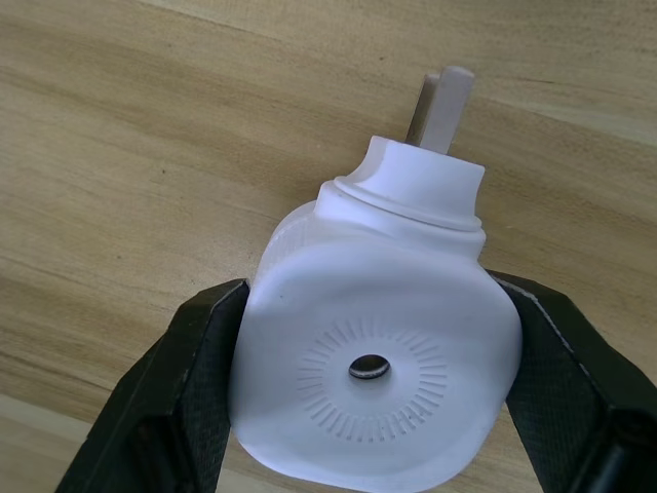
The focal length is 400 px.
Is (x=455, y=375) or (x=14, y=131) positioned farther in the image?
(x=14, y=131)

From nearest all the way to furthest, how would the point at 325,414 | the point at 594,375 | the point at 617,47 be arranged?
the point at 594,375
the point at 325,414
the point at 617,47

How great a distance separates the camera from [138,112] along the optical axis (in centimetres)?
12.2

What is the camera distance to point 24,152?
12.8 centimetres

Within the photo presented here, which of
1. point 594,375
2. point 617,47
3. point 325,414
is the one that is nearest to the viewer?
point 594,375

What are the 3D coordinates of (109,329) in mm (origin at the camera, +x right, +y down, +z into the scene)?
(-78, 30, 140)

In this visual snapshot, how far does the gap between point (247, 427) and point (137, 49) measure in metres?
0.110

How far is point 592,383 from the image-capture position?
0.197ft

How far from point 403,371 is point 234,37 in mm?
101

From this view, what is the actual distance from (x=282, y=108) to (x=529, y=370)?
0.304 feet

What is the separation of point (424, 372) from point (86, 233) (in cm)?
11.7

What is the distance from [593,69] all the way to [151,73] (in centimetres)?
12.7

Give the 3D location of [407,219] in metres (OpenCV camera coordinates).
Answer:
(0.015, -0.005, 0.076)

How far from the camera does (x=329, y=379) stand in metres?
0.079

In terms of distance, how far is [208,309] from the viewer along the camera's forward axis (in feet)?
0.252

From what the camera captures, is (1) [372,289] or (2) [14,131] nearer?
(1) [372,289]

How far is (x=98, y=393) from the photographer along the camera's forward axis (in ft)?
0.487

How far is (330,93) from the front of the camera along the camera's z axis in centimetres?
11.6

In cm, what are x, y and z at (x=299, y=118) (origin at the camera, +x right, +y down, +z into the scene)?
(-0.9, -3.7, 11.8)

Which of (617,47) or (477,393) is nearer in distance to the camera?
(477,393)

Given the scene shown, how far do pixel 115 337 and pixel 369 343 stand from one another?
0.348 feet

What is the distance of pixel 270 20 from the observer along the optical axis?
0.372ft

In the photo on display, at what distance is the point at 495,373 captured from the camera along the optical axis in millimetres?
79
